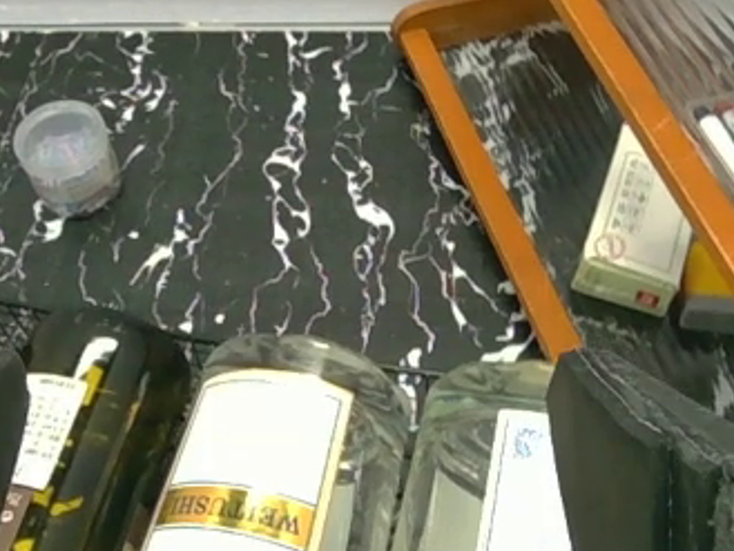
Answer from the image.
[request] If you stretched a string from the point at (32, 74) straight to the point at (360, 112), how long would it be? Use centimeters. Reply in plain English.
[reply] The real-world distance between the point at (32, 74) and the point at (360, 112) is approximately 25 cm.
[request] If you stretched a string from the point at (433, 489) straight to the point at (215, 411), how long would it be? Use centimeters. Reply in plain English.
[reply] The real-world distance between the point at (433, 489) and the point at (215, 411) is approximately 9 cm.
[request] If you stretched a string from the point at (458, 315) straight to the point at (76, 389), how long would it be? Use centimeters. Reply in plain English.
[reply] The real-world distance between the point at (458, 315) and the point at (76, 389) is approximately 28 cm.
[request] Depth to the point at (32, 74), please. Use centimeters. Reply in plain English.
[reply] The point at (32, 74) is at a depth of 72 cm.
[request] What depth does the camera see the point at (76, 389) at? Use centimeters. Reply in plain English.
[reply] From the lens, the point at (76, 389) is about 37 cm away.
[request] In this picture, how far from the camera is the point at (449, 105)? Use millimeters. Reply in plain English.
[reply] Seen from the camera, the point at (449, 105) lies at a depth of 651 mm.
